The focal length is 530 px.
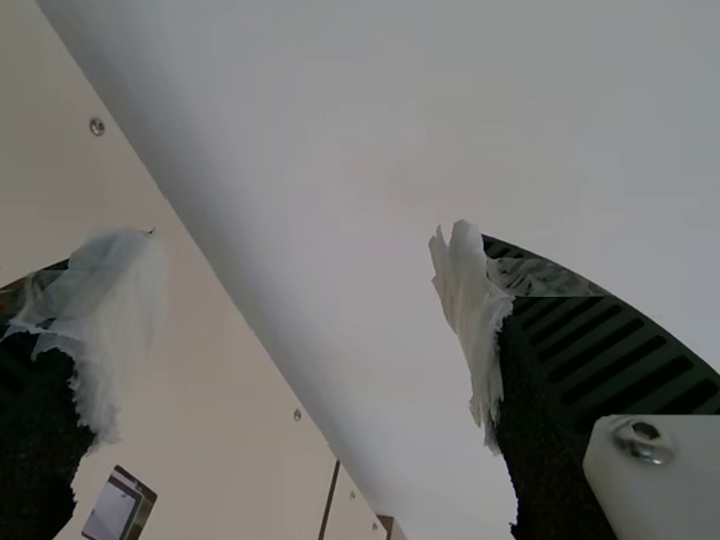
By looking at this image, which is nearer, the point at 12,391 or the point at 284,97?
the point at 12,391

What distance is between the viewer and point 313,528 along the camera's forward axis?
0.72 metres

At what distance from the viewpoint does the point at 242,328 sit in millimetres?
576

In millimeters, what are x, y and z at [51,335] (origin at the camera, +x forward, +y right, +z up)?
(88, -53, -11)

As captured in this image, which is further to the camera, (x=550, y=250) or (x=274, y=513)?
(x=274, y=513)

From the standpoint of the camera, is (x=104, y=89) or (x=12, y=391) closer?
(x=12, y=391)

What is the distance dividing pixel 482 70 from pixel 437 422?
50.1 centimetres

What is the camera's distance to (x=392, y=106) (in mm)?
420

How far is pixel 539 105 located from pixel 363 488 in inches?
29.89

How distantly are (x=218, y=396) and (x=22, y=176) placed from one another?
11.36 inches

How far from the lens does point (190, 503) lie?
492 millimetres

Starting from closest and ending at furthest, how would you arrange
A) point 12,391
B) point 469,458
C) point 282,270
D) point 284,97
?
point 12,391 < point 284,97 < point 282,270 < point 469,458

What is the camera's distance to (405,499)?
0.94 m

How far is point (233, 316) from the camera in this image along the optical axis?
561mm

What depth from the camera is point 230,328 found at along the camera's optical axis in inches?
21.94

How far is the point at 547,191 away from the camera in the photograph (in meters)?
0.45

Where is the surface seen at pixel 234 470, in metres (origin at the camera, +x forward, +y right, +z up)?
(0.559, -0.133, -0.212)

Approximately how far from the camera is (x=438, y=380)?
671mm

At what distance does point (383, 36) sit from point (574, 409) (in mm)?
358

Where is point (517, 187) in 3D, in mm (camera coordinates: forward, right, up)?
(454, 136, 72)

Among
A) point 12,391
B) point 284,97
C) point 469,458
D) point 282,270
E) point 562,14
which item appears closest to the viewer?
point 12,391

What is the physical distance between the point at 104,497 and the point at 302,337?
1.008 feet

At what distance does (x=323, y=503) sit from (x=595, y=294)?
732mm
